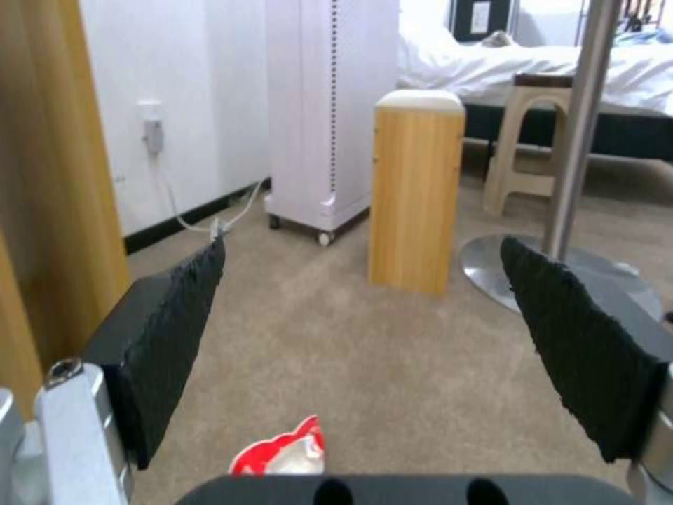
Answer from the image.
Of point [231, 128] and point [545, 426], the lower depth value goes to point [545, 426].
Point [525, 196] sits 1769 mm from the camera.
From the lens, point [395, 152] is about 898 mm away.
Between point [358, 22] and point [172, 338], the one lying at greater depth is point [358, 22].
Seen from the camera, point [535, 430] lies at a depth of 608 mm.
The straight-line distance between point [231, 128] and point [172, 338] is 1531 mm.
